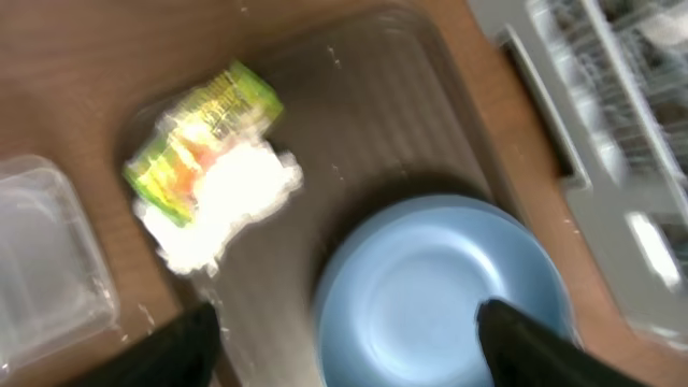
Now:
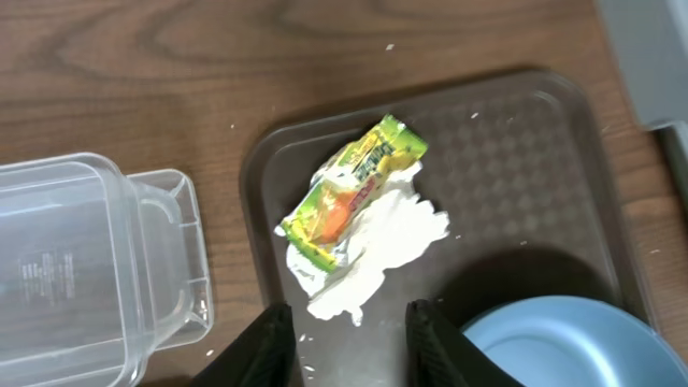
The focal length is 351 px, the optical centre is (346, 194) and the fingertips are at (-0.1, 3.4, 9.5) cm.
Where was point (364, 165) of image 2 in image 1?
[224, 121]
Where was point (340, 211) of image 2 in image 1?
[200, 169]
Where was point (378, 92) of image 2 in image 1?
[242, 55]
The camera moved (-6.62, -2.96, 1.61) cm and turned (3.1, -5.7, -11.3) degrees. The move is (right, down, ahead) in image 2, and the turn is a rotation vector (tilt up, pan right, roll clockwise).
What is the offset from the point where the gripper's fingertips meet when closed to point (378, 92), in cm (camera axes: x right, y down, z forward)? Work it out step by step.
In image 1: (242, 55)
Lens distortion: small
With the camera's turn undone = (242, 55) rotated by (-3.1, 5.7, 11.3) degrees = (306, 65)
Parallax in x = 306 − 378 = -72 px
Pixels from centre = 306 − 346 = -40 px
Depth = (focal length × move right − pixels from centre × move ahead) / parallax = (351 × (-6.62) − (-40) × 1.61) / (-72) = (-2323.62 − (-64.4)) / (-72) = -2259.22 / (-72) = 31.4 cm
Right of the camera = (x − centre x) × depth / focal length = (378 − 346) × 31.4 / 351 = 2.9 cm
Down from the camera = (y − centre y) × depth / focal length = (92 − 194) × 31.4 / 351 = -9.1 cm
Offset = (right, down, depth) − fingertips = (2.9, -9.1, 31.4) − (-0.1, 3.4, 9.5) = (3.0, -12.5, 21.9) cm
Between the fingers? no
